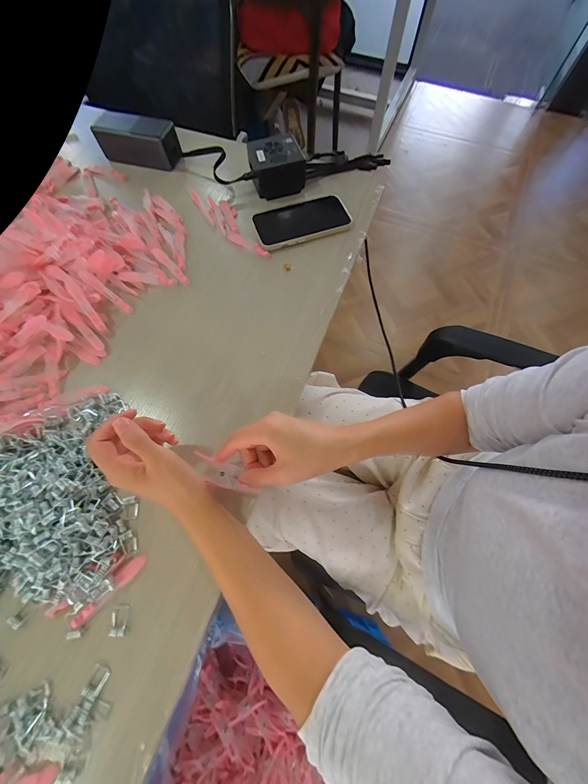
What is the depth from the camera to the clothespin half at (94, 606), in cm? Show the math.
Edges: (143, 555), (72, 631)
Real size across the line of sight ~ 10.1 cm
Apparent size = sqrt((143 - 72)**2 + (631 - 555)**2) = 104 px
Focal length ~ 290 px
Depth = focal length * real size / apparent size = 290 * 10.1 / 104 = 28.2 cm
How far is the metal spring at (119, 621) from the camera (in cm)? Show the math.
Edges: (122, 604), (117, 638)
Real size across the line of sight ~ 3.3 cm
Apparent size = sqrt((122 - 117)**2 + (638 - 604)**2) = 34 px
Depth = focal length * real size / apparent size = 290 * 3.3 / 34 = 28.1 cm
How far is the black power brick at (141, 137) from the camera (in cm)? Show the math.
Edges: (91, 133), (181, 147)
Real size across the line of sight ~ 15.2 cm
Apparent size = sqrt((181 - 91)**2 + (147 - 133)**2) = 91 px
Depth = focal length * real size / apparent size = 290 * 15.2 / 91 = 48.4 cm
